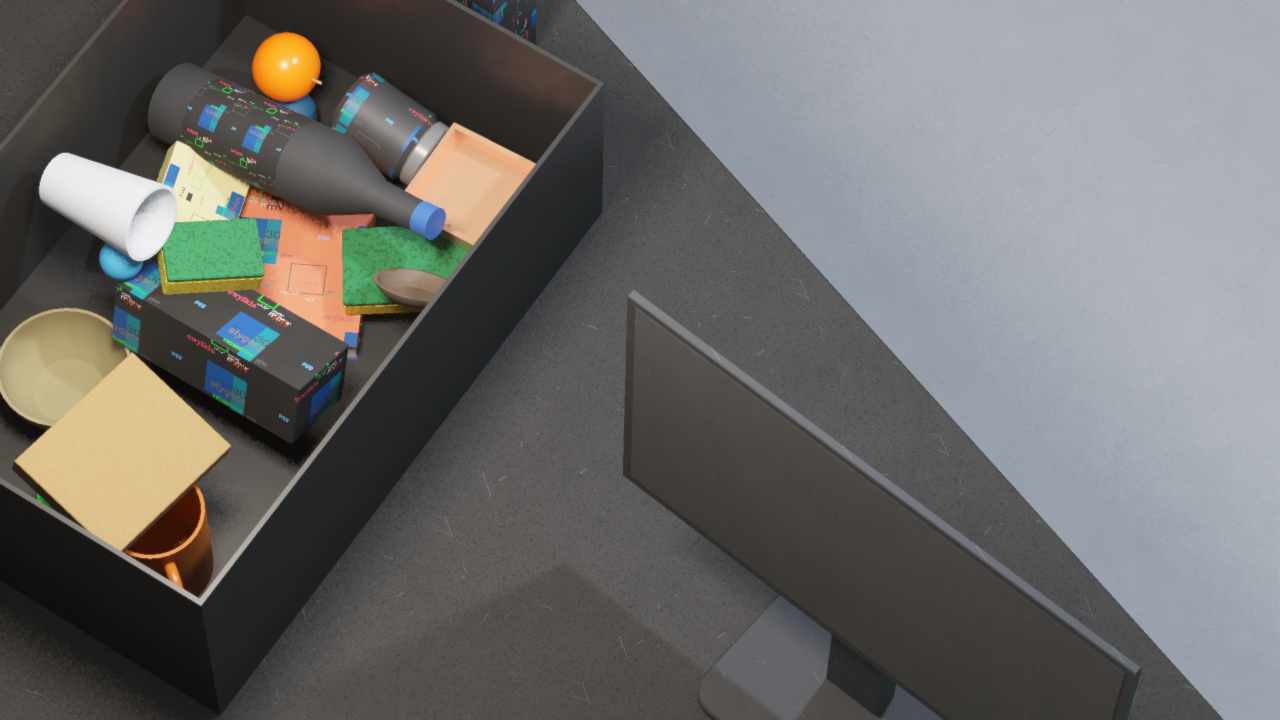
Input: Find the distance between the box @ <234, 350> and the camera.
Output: 3.64 metres
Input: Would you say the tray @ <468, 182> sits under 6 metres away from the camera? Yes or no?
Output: yes
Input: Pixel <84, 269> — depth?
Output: 3.81 metres
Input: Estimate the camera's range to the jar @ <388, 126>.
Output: 3.79 metres
